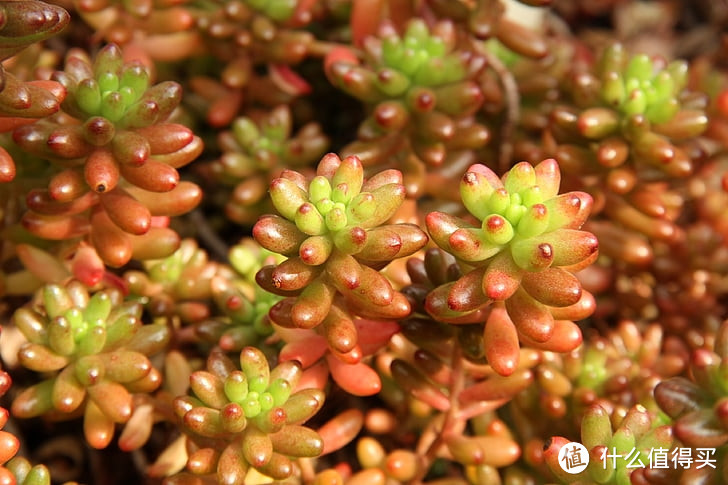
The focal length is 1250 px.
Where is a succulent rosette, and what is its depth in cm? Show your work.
Pixel: (111, 160)
Endpoints: (107, 46), (117, 264)
Apparent size = sqrt((117 - 107)^2 + (264 - 46)^2) = 218 px
True size ≈ 4.6 cm
Depth = focal length * true size / apparent size = 1250 * 4.6 / 218 = 26.4 cm
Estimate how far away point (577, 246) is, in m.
0.24
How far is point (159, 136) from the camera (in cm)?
26.2
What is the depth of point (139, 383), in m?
0.26
